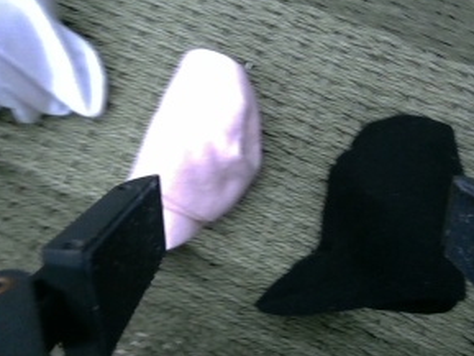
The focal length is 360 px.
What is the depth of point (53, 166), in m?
0.221
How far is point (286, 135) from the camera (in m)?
0.216
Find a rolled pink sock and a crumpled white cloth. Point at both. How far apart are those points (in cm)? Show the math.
Rolled pink sock: at (209, 140), depth ≈ 17.5 cm
Crumpled white cloth: at (0, 50), depth ≈ 17.2 cm
Difference across the image ≈ 11.0 cm
Depth difference = 17.5 - 17.2 = 0.3 cm
Distance = √(difference across the image² + depth difference²) = √(11.0² + 0.3²) = 11.0 cm
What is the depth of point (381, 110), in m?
0.215
